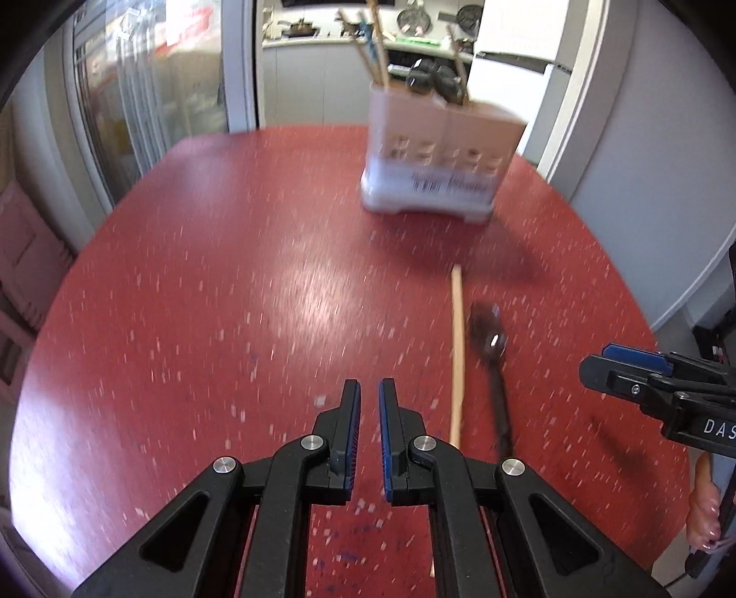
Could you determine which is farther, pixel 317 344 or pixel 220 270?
pixel 220 270

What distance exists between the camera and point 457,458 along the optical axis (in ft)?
0.225

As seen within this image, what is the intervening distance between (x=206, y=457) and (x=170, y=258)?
0.192 m

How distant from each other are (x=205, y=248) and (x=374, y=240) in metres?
0.162

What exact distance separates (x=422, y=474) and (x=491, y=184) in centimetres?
27.9

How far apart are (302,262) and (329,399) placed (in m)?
0.119

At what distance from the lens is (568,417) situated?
16.6 centimetres

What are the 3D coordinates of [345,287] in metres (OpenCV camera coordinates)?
(-0.019, -0.021, 0.217)

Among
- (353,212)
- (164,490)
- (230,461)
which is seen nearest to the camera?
(230,461)

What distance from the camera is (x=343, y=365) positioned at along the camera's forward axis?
0.179 m

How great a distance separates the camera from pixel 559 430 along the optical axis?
16.0 cm

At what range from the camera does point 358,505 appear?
0.130m

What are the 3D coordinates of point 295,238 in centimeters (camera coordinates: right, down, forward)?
(-6.9, -6.9, 24.6)

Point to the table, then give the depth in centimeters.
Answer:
(207,285), 20.6 centimeters

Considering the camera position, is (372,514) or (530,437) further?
(530,437)

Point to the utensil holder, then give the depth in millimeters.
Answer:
(439,161), 233 millimeters

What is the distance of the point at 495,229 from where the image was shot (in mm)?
289

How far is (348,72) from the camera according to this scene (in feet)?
4.260

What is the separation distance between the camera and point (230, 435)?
14.4 cm
